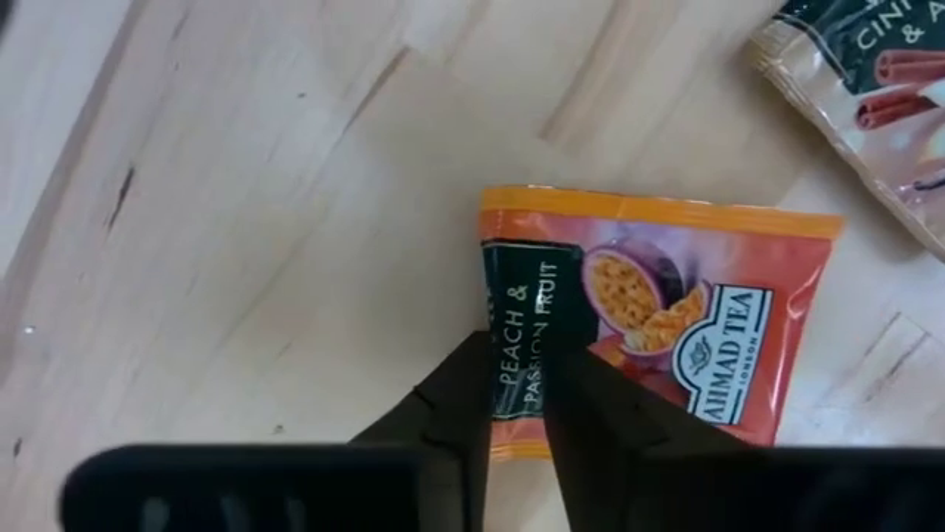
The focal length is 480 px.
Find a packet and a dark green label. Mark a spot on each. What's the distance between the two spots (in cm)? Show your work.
Packet: at (668, 282), depth ≈ 9.3 cm
Dark green label: at (542, 318), depth ≈ 9.3 cm
Offset in the image plane ≈ 2.6 cm
Depth offset = 9.3 - 9.3 = 0.0 cm
Straight-line distance = √(offset in the image plane² + depth offset²) = √(2.6² + 0.0²) = 2.6 cm
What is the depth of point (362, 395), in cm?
10.3
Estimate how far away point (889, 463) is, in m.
0.035
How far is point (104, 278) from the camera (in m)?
0.091
